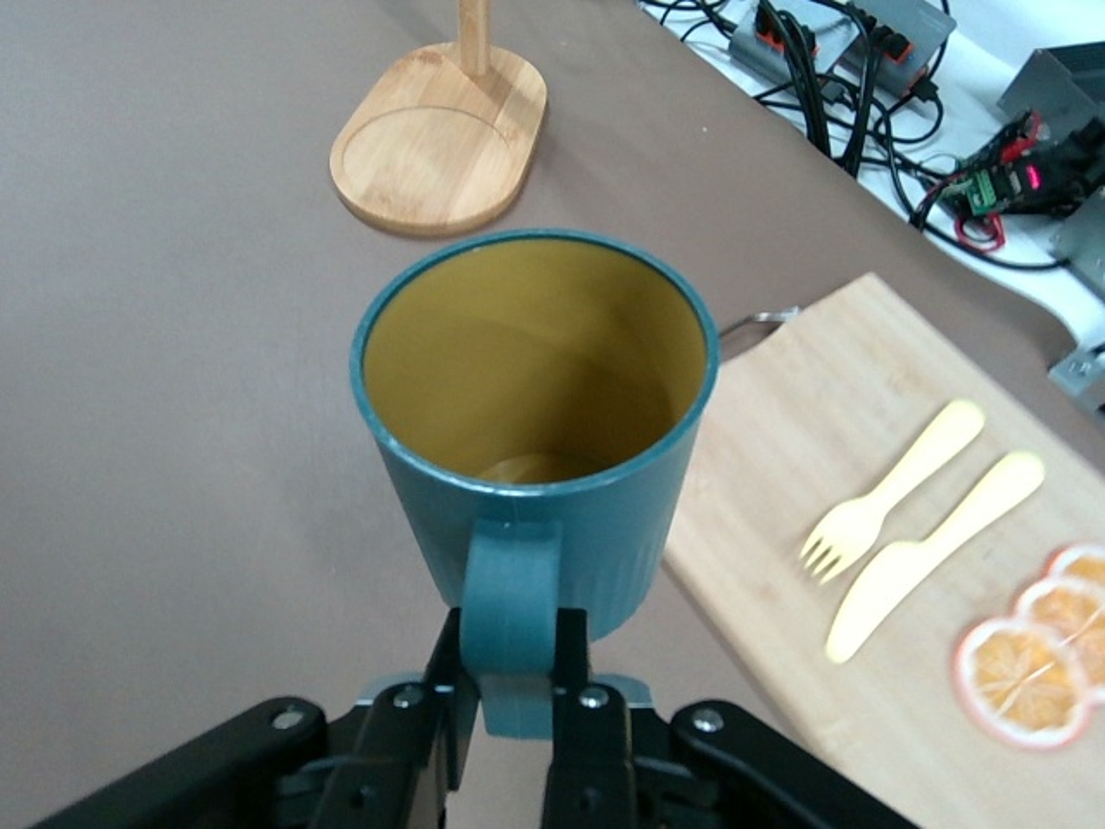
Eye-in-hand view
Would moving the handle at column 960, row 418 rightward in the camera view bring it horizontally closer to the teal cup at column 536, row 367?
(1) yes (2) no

2

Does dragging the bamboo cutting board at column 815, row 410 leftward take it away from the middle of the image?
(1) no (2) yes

1

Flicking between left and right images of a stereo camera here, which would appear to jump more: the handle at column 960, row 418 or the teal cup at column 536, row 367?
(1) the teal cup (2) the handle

1

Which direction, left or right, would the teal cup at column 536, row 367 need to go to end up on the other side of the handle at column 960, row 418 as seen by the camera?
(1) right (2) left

1

